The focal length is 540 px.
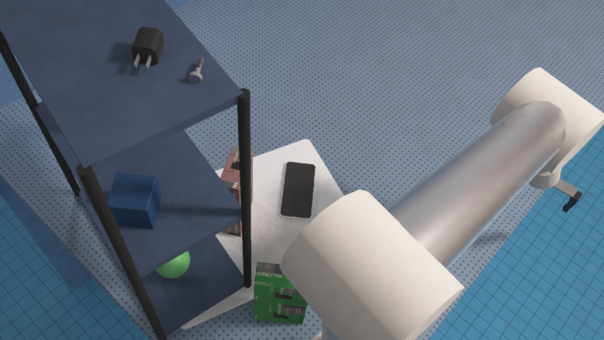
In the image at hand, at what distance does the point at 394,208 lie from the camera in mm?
514

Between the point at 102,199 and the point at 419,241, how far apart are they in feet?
1.075

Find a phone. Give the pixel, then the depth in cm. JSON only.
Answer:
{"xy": [298, 191], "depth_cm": 116.6}

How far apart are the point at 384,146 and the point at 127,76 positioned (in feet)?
2.542

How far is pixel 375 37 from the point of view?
147.2cm

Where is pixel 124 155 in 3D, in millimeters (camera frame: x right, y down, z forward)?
(-180, -15, 548)

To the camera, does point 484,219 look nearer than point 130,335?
Yes

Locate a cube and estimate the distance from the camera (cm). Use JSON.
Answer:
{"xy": [135, 200], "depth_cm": 74.9}

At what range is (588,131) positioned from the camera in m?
0.740

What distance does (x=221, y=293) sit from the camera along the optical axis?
1.020m

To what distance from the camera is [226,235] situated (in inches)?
43.41

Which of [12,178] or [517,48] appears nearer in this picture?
[12,178]

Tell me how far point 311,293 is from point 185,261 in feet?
1.931

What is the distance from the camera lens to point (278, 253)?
1.089m

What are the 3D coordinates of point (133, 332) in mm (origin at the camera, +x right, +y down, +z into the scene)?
(-591, 569, 1897)

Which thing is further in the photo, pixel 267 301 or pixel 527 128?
pixel 267 301

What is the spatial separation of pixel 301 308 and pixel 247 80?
63.1cm

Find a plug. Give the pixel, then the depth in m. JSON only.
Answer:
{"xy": [147, 46], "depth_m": 0.585}

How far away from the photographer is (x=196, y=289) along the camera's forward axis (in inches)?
40.20

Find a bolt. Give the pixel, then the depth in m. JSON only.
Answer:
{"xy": [197, 74], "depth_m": 0.587}

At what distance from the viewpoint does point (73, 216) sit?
1103mm
